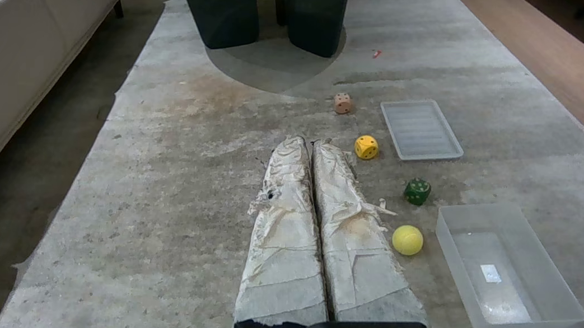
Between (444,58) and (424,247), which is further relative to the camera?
(444,58)

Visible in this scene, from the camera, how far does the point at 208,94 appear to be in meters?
1.312

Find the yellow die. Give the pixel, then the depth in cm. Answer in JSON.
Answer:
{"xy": [365, 146], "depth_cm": 101.2}

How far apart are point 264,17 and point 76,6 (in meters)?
0.805

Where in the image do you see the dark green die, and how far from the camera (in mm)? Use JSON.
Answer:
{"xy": [416, 191], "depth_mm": 887}

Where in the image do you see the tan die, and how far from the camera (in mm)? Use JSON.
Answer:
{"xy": [343, 103], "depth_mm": 1173}

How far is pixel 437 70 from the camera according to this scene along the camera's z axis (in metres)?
1.356

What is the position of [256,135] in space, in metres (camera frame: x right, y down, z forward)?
(-0.110, -0.087, 1.133)

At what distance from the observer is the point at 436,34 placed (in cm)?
156.6

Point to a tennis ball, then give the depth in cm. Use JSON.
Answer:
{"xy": [407, 240], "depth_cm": 77.9}

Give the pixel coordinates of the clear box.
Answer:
(512, 271)

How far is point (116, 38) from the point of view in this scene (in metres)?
1.670

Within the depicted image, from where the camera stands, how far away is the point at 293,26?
147.6 centimetres

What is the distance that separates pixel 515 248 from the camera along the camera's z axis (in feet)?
2.687

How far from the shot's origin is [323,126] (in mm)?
1148

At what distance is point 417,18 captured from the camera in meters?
1.684

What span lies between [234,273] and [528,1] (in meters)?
1.875

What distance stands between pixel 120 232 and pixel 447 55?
130.6cm

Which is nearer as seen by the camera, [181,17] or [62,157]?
[62,157]

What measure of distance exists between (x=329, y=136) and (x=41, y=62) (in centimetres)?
89.9

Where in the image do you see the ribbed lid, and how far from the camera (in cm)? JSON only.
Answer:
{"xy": [421, 130], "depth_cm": 111.3}

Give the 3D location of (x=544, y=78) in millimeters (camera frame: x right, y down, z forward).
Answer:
(896, -304, 1325)
